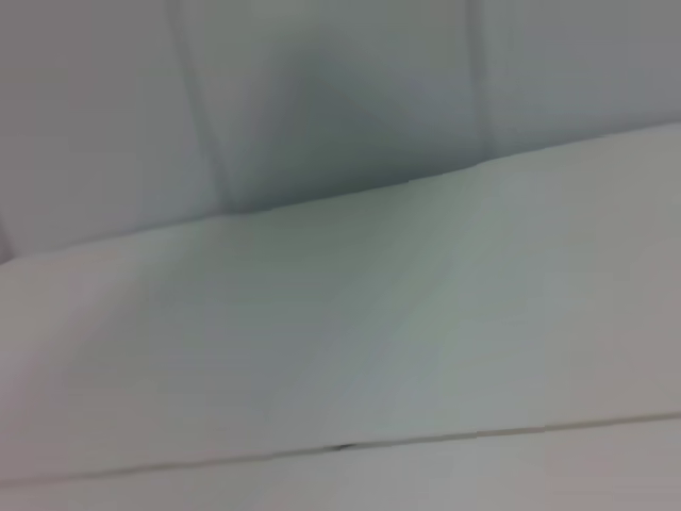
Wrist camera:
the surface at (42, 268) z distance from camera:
101 cm.
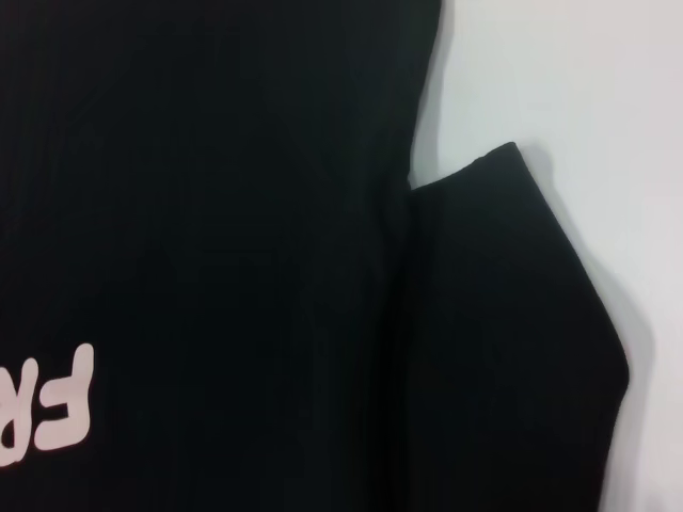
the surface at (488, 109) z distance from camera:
26 cm.
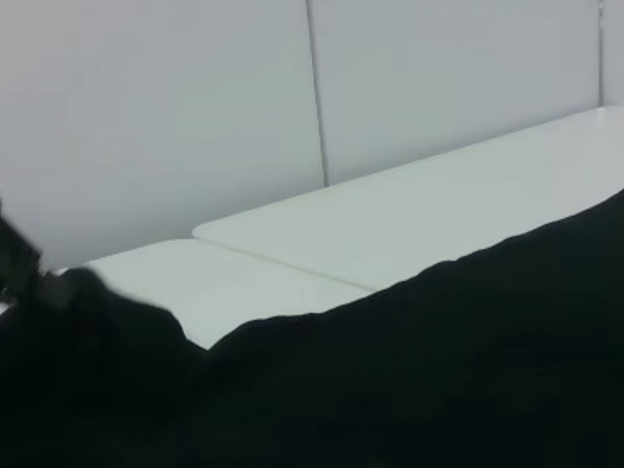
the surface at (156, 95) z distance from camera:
89 cm.
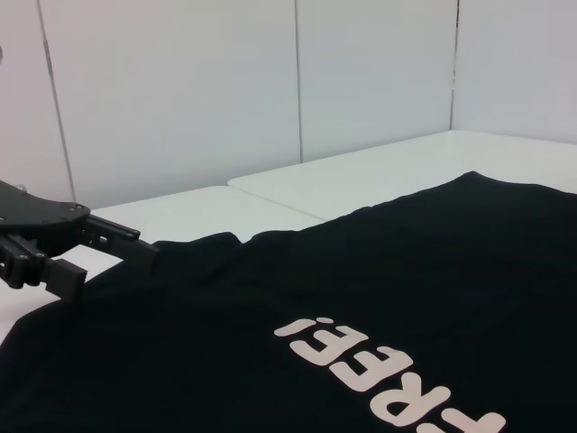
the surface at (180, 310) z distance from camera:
45 cm.
